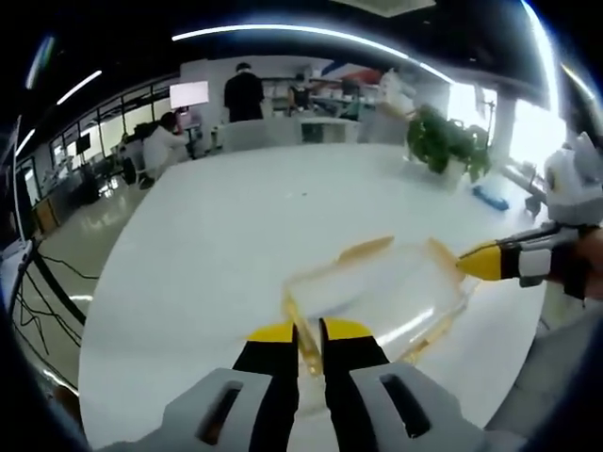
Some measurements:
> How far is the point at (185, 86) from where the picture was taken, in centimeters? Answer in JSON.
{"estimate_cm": 171.6}
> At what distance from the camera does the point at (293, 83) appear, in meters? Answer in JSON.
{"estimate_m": 3.847}
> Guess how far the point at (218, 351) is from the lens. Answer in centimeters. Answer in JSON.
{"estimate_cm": 17.5}
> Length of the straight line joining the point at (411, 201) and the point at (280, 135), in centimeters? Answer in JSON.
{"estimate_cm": 77.0}
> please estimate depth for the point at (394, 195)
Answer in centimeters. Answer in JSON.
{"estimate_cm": 51.2}
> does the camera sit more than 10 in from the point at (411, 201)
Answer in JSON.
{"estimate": true}
